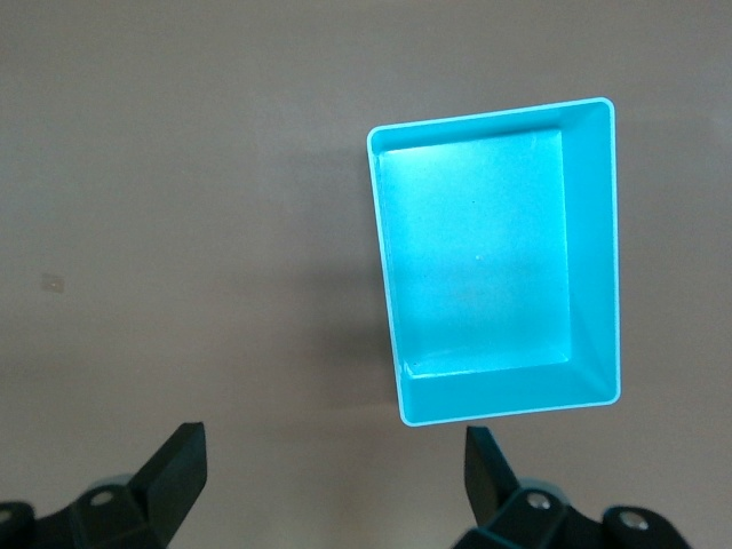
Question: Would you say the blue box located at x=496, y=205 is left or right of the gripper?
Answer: Right, judging by the image.

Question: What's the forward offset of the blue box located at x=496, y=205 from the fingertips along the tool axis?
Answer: 38.4 centimetres forward.

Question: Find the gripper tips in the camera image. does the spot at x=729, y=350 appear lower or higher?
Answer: The spot at x=729, y=350 is higher in the camera image.

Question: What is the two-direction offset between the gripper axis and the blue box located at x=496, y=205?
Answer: Move the gripper 17.0 centimetres right and 10.2 centimetres up.

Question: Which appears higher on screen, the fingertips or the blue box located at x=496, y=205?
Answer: In the image, the blue box located at x=496, y=205 appears higher than the fingertips.

